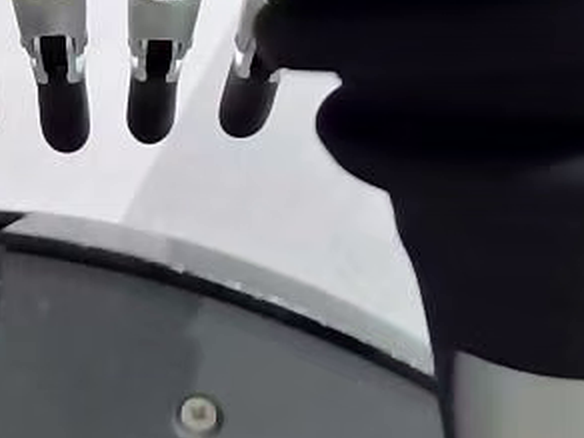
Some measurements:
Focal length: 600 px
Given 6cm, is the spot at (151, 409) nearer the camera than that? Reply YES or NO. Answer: NO
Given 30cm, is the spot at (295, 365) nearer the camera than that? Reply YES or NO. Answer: YES
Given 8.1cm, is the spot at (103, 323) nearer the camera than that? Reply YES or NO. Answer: NO
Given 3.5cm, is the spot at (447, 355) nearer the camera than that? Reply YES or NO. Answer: NO
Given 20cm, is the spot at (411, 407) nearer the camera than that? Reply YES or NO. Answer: YES
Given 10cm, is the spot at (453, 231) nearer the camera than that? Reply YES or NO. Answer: YES
